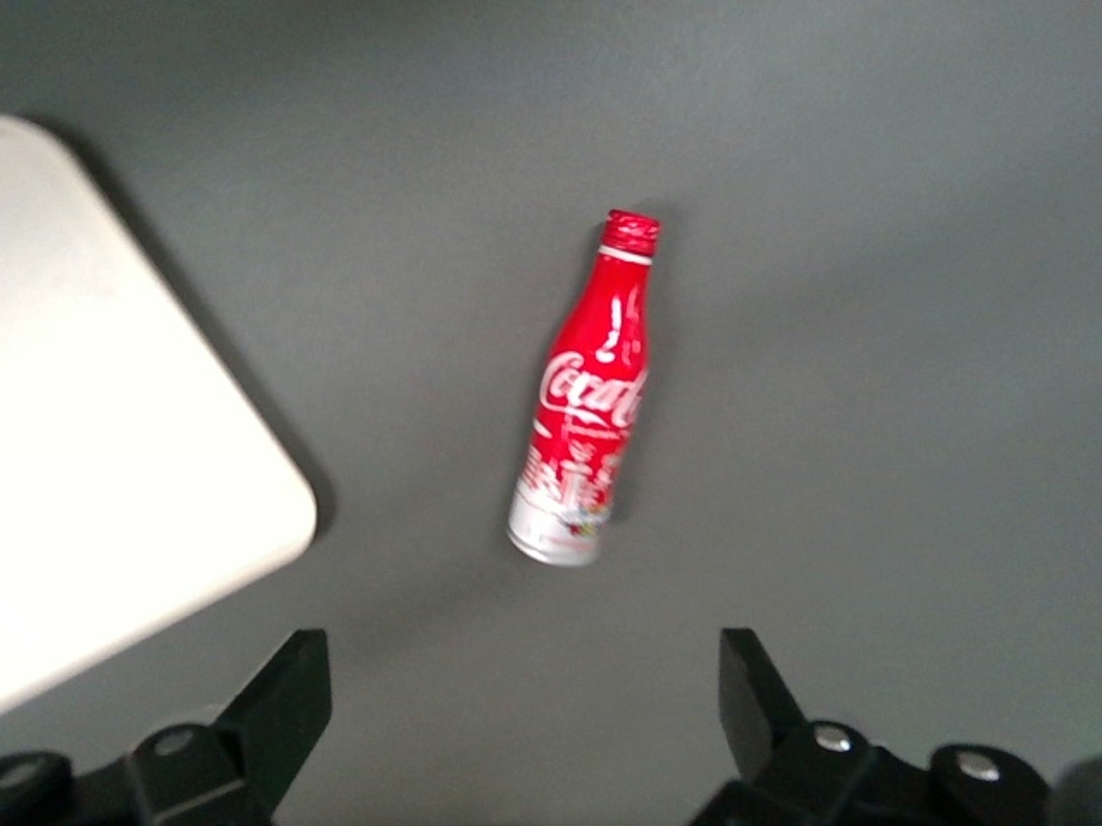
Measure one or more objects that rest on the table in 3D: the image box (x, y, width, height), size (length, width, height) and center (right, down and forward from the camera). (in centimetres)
red coca-cola bottle: [508, 210, 151, 356]; [18.3, 5.0, 5.4]; [1.9, -1.3, 35.4] cm

